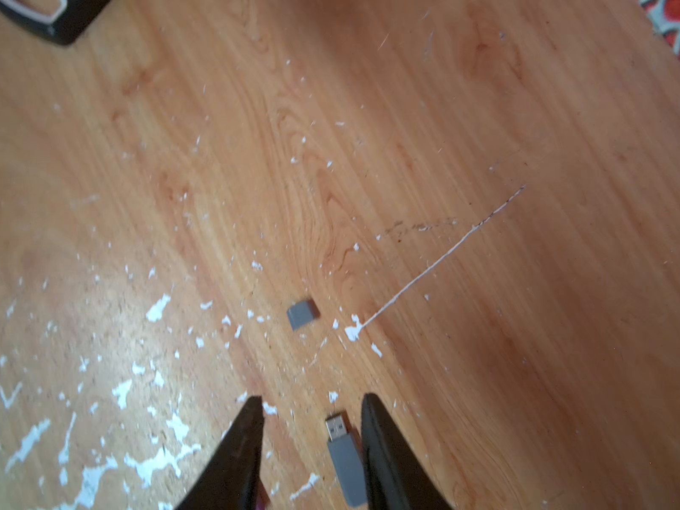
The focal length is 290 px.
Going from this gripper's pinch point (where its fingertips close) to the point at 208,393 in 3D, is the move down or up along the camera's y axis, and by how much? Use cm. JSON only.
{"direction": "down", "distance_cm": 4.2}

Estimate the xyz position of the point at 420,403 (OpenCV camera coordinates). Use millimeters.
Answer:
(57, 101, 216)

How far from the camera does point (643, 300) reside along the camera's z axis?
25.3cm

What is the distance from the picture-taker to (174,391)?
19.2 centimetres

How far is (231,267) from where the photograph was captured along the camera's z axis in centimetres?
20.8

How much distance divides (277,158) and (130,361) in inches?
6.92

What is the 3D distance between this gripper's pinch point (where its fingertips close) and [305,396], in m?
0.119

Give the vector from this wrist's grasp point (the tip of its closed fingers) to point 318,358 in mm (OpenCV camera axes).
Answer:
(-8, 21, 114)

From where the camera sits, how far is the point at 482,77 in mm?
259

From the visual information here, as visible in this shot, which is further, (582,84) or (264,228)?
(582,84)

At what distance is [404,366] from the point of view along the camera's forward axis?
0.714 ft

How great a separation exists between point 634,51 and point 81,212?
1.620ft

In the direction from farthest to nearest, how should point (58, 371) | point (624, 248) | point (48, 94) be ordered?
point (624, 248) > point (48, 94) > point (58, 371)

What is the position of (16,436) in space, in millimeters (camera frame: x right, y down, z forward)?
(-218, 114, 174)

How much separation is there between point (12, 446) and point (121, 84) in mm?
254

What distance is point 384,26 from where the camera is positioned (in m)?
0.252

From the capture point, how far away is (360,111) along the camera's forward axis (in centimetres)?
23.9

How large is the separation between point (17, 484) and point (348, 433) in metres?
0.221

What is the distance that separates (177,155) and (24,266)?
0.433 ft

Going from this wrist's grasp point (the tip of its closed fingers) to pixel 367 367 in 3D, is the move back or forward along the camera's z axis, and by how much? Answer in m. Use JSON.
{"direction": "forward", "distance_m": 0.118}

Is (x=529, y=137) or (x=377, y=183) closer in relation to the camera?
(x=377, y=183)

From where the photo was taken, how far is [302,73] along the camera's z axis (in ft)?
0.773

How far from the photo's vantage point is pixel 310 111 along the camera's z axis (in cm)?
23.2

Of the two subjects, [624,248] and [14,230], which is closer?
[14,230]

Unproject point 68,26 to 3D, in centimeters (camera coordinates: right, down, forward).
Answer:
(-21.8, -17.1, 20.7)

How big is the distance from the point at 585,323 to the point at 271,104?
297 millimetres

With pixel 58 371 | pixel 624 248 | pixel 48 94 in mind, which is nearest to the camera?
pixel 58 371
